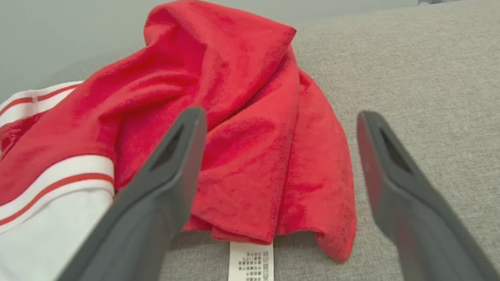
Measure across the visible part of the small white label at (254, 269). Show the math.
True size ≈ 2.5 cm
Edges: (228, 269), (274, 269)
Size in pixels = 274 − 228 = 46 px
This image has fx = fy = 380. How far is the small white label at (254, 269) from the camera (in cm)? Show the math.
Depth = focal length × true size ÷ size in pixels = 380 × 2.5 ÷ 46 = 20.7 cm
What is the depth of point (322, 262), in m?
0.202
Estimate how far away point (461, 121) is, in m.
0.265
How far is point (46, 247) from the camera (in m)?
0.173
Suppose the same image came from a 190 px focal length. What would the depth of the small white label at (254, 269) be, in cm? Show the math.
Depth = focal length × true size ÷ size in pixels = 190 × 2.5 ÷ 46 = 10.3 cm
